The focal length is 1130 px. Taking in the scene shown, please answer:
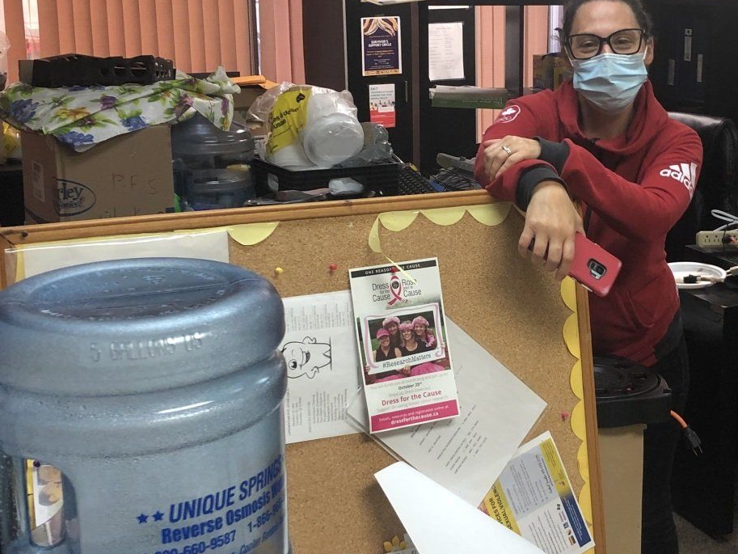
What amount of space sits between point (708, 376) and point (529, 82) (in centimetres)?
272

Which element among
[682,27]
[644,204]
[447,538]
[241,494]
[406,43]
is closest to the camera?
[241,494]

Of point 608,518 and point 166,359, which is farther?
point 608,518

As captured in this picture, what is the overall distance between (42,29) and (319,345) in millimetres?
4039

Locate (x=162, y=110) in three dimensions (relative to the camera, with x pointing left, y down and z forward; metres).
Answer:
(0.49, -0.40, 2.75)

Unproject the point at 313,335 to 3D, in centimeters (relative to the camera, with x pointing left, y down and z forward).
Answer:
(7, 8, 149)

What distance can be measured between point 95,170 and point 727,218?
5.98 feet

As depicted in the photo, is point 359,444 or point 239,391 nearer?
point 239,391

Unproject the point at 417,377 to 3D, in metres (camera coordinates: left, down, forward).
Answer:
(-0.07, 0.13, 1.51)

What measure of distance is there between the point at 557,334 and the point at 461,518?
0.29 m

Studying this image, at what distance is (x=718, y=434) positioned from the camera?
2865 millimetres

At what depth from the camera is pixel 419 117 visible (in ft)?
11.3

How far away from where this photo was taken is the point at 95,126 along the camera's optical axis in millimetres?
2663

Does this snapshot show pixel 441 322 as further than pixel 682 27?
No

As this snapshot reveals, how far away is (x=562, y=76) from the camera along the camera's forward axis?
3.62 metres

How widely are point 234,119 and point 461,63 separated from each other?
8.20ft

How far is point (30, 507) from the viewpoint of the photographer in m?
1.34

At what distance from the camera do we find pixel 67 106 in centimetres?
271

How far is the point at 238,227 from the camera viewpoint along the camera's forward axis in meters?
1.47

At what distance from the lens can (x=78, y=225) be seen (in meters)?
1.40

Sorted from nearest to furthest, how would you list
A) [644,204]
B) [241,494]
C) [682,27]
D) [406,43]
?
[241,494] → [644,204] → [682,27] → [406,43]

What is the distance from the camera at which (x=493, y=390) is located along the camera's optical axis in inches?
61.2

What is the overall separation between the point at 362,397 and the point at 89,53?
395 centimetres
